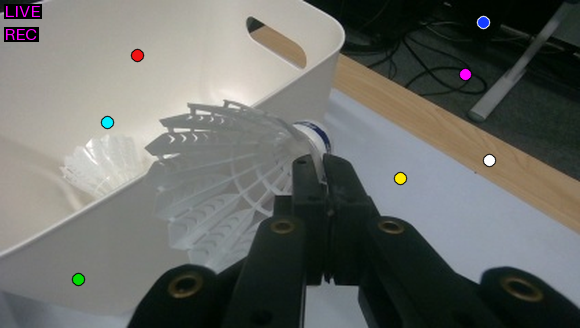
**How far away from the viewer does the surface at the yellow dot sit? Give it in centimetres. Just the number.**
31.9

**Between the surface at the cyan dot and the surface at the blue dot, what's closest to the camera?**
surface at the cyan dot

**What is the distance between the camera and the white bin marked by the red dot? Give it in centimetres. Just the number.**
28.9

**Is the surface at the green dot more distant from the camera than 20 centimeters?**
no

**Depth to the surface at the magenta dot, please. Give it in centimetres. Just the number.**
147.2

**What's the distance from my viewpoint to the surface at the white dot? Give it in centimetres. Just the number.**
36.6

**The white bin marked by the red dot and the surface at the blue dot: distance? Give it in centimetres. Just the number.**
158.7

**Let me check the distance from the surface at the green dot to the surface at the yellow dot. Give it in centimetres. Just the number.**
28.5

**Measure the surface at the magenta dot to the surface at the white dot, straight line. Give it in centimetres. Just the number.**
134.7

